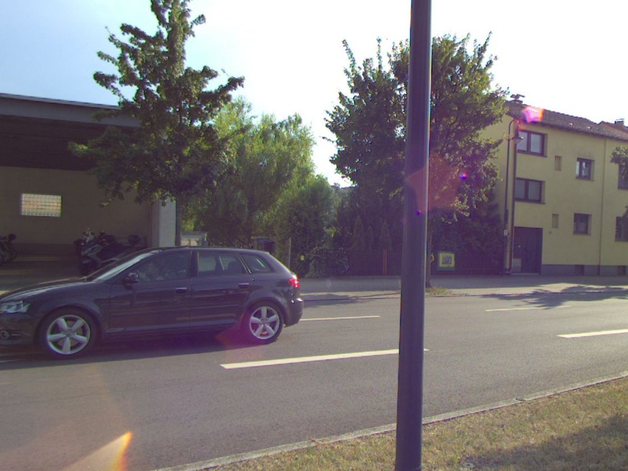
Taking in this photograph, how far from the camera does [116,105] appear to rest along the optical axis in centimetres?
1444

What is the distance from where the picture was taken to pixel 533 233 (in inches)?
1017

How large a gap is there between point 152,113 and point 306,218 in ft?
35.9

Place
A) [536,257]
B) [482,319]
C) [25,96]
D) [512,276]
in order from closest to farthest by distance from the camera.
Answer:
[482,319] < [25,96] < [512,276] < [536,257]

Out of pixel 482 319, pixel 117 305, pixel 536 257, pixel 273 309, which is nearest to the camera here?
pixel 117 305

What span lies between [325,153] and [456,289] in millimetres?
5983

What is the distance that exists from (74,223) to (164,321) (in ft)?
97.4

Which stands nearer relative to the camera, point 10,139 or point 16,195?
point 10,139

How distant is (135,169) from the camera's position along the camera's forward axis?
14.1 meters

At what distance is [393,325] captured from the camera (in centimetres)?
977

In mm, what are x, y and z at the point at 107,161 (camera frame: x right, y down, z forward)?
(-5066, -1743, 14101)

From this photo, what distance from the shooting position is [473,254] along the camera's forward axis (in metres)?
24.2

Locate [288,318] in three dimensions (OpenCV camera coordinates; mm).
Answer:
(-371, 1223, 8401)

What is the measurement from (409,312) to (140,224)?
27675 mm

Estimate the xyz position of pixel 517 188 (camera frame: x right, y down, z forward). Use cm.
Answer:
(972, -217, 2517)

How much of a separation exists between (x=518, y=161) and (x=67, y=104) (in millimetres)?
18594

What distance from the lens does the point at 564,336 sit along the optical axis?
8600mm

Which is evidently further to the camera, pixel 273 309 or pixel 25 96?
pixel 25 96

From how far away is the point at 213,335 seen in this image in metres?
8.59

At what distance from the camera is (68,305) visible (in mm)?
7432

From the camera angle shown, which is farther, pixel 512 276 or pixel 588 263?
pixel 588 263

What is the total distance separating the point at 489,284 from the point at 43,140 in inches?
741

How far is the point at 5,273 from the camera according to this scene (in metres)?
18.3
